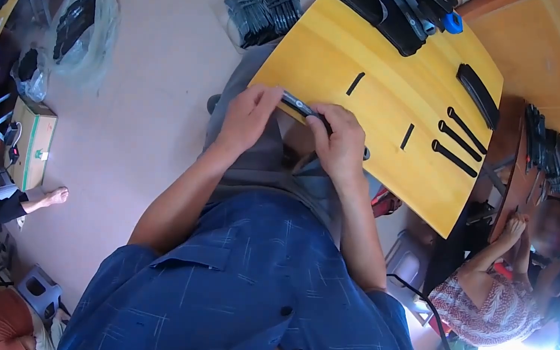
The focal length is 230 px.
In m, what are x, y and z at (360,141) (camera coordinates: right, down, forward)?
(0.124, -0.052, 0.338)

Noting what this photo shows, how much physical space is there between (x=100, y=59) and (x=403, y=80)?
1.15 metres

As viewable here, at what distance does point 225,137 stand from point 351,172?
0.641 ft

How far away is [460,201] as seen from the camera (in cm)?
46.3

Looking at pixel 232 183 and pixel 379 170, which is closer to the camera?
pixel 379 170

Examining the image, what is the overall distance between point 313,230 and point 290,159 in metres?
0.56

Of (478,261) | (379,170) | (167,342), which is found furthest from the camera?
(478,261)

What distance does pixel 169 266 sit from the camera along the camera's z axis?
22.5cm

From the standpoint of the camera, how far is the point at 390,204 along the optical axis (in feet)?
3.17

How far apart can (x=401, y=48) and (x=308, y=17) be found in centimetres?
20.1

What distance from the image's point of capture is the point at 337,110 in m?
0.34

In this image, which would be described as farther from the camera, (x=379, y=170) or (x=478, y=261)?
(x=478, y=261)

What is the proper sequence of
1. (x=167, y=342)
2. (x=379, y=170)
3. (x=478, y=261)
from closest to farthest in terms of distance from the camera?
(x=167, y=342), (x=379, y=170), (x=478, y=261)

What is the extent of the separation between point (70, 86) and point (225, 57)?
753 millimetres

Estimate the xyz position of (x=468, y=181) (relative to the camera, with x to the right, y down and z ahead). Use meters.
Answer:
(0.492, 0.017, 0.455)

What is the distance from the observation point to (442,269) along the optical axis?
69.1 centimetres

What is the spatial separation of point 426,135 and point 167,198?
0.52m

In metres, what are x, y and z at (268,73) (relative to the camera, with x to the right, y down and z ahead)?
(-0.019, -0.179, 0.382)

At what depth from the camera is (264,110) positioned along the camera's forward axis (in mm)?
336

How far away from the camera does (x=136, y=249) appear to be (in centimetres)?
28.2

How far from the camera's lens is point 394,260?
1.02m

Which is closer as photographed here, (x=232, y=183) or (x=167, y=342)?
(x=167, y=342)

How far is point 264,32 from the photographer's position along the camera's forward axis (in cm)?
74.0
